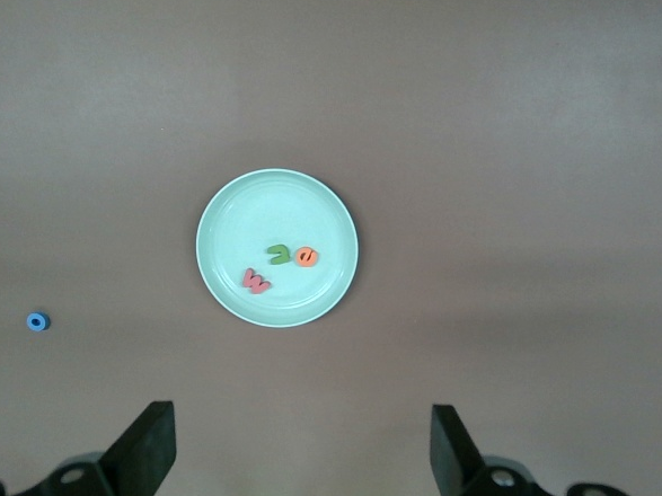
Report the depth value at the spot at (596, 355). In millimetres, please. 577
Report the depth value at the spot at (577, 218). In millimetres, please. 543
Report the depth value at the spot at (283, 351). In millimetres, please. 586
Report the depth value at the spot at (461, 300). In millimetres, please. 567
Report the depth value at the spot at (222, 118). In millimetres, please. 530
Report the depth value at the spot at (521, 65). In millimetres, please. 512
